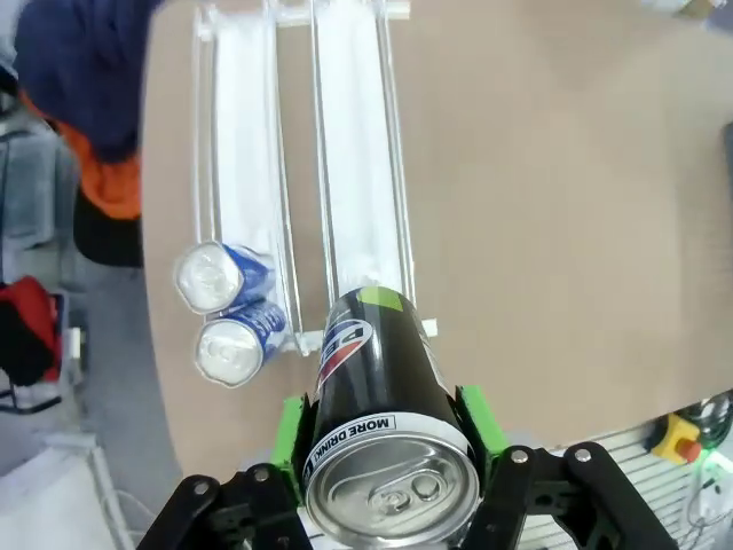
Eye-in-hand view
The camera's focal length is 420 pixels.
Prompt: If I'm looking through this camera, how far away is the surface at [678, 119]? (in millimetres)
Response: Roughly 431 millimetres

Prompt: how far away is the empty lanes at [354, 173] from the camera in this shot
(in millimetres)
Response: Roughly 418 millimetres

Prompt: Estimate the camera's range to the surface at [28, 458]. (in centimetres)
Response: Roughly 128.7 centimetres

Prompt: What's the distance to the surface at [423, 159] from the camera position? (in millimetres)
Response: Roughly 426 millimetres

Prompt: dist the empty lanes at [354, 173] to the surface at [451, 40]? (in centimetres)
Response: Roughly 20.0 centimetres

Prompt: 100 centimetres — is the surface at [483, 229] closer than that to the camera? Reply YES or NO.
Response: YES

